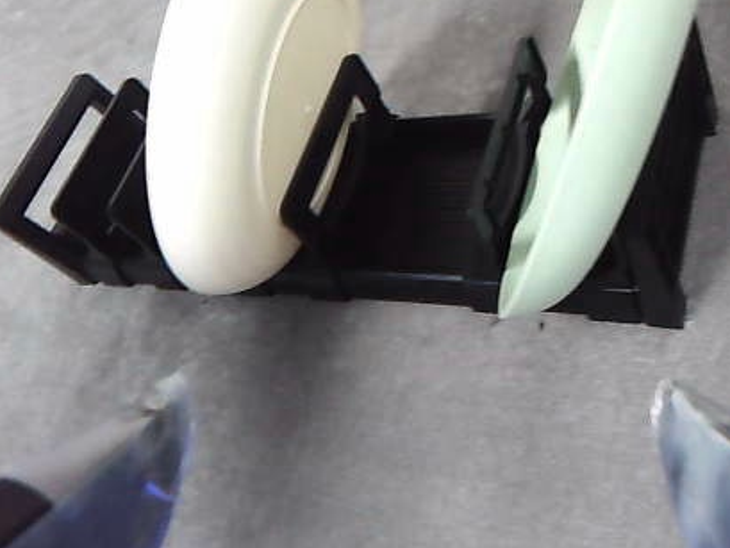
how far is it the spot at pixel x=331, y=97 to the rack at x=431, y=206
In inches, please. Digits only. 3.2
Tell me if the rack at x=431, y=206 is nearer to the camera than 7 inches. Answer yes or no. no
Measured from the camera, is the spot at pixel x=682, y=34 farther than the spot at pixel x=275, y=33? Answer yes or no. no
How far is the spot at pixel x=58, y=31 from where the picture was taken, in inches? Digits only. 31.0
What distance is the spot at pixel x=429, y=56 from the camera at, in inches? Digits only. 20.2
